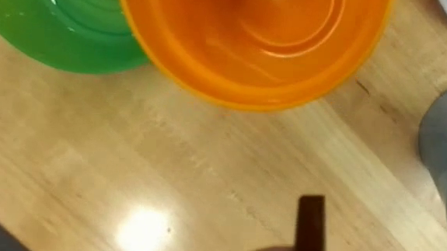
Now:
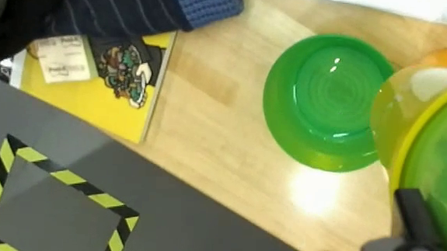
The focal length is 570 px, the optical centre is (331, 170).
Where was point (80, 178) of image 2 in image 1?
out of view
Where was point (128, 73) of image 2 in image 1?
out of view
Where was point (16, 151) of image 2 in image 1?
out of view
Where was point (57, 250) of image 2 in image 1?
out of view
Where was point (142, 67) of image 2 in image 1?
out of view
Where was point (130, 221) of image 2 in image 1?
out of view
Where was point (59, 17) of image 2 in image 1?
out of view
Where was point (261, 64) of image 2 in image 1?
out of view
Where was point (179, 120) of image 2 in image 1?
out of view
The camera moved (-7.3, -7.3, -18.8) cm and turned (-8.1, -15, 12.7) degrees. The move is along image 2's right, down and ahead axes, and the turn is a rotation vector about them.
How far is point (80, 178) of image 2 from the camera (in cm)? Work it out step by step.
In image 1: out of view, so can't triangulate
Estimated depth ≈ 183.5 cm
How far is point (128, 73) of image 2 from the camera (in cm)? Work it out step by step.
In image 1: out of view, so can't triangulate
Estimated depth ≈ 53.2 cm
